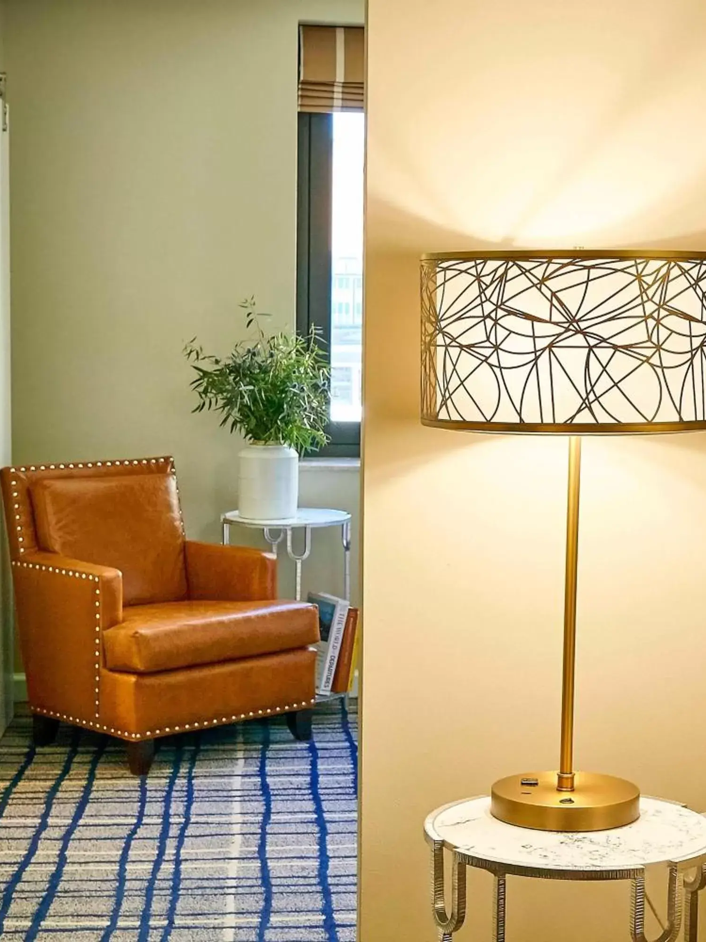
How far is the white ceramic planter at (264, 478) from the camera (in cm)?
516.4
